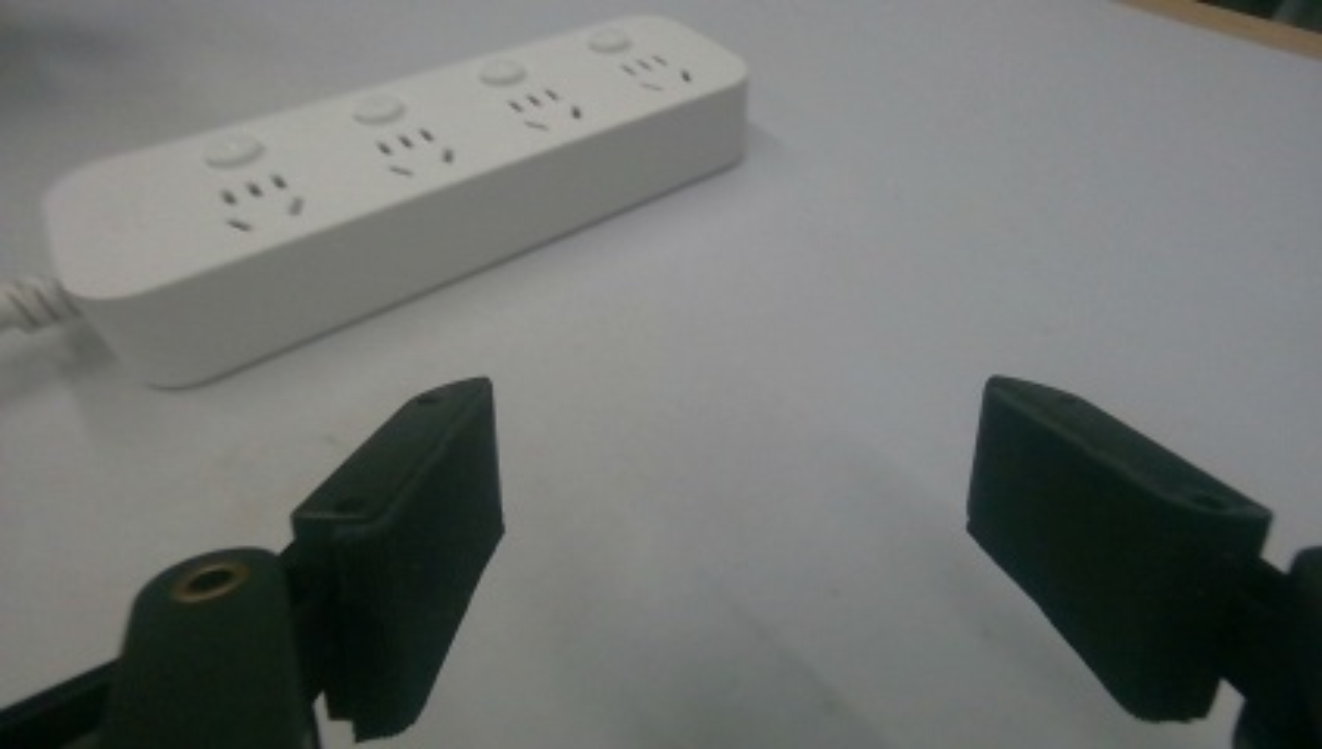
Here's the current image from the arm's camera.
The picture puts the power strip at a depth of 16.4 cm.
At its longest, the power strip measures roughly 19.1 cm.
